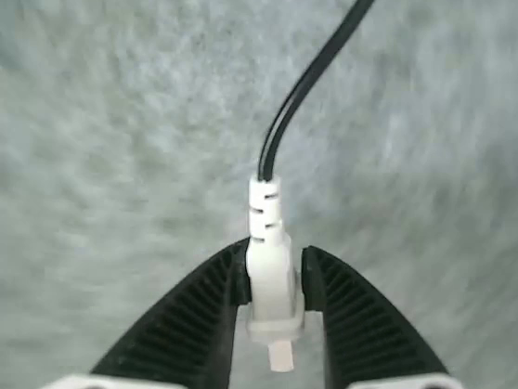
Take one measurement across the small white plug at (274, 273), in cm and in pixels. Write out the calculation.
True span: about 1.4 cm
Opposite edges: (248, 274), (296, 273)
Span in the image = sqrt((296 - 248)^2 + (274 - 273)^2) = 48 px
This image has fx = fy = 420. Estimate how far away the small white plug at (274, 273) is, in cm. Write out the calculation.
Distance = focal length * true span / span in the image = 420 * 1.4 / 48 = 12.2 cm
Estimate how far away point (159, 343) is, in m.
0.086
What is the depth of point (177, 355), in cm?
8.4
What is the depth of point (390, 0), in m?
0.115
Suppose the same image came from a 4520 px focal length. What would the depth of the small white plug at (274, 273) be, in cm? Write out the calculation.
Distance = focal length * true span / span in the image = 4520 * 1.4 / 48 = 131.8 cm
